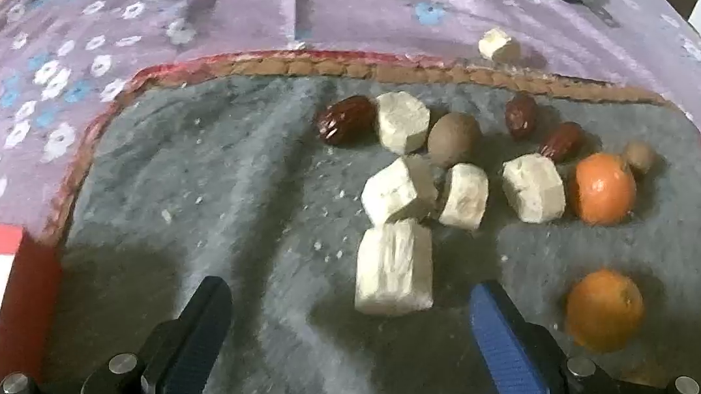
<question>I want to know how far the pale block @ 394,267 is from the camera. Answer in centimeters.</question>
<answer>13.0 cm</answer>
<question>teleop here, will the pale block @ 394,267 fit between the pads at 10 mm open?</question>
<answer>no</answer>
